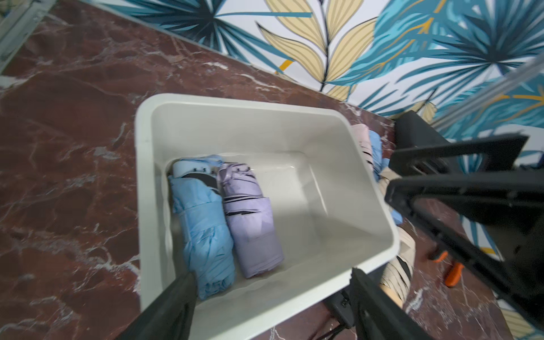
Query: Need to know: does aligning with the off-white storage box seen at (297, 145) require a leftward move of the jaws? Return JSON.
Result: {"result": false}
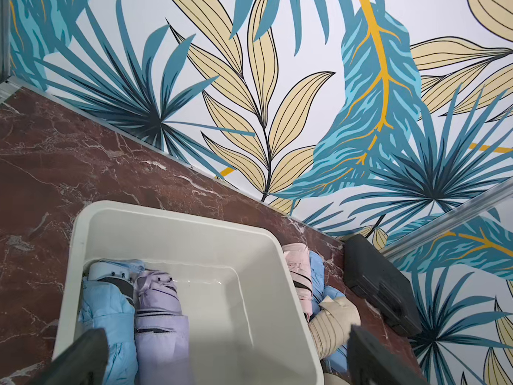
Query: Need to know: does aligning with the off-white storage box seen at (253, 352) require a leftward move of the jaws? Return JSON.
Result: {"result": false}
